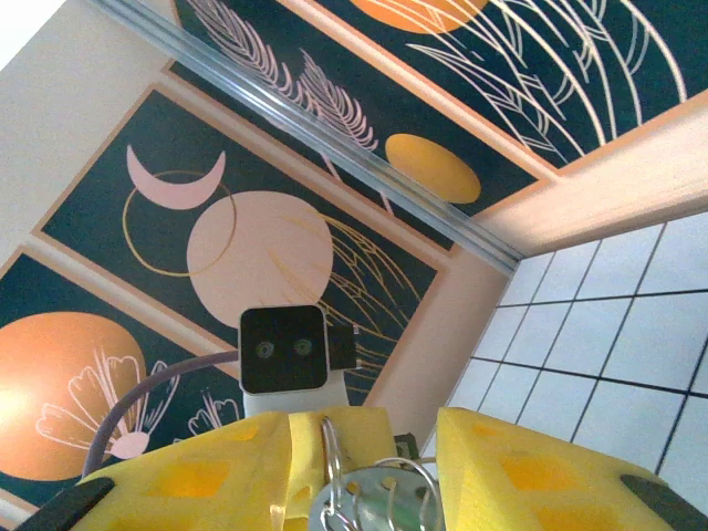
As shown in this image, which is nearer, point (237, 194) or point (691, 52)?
point (691, 52)

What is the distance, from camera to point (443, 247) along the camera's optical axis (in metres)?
0.825

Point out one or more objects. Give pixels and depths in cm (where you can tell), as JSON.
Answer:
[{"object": "silver keys", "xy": [382, 503], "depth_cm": 11.2}, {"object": "keyring", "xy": [333, 456]}]

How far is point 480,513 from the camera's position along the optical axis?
63mm

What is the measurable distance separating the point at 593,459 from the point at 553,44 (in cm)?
43.9

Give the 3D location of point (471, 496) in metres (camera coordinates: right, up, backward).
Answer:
(0.018, -0.035, -0.067)

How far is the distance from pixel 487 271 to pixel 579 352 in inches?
13.48

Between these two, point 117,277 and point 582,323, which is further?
point 117,277

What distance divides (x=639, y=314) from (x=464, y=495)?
46.9cm

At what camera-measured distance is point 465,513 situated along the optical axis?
7.1 cm

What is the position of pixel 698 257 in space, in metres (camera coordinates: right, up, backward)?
(0.337, 0.013, -0.423)

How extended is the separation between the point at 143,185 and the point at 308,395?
0.670 meters

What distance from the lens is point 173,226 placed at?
0.745 m

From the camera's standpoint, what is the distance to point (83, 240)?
714 mm

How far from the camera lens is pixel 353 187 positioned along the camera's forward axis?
0.809 m

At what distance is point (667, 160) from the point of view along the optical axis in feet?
1.473

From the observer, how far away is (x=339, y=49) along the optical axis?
0.579 meters
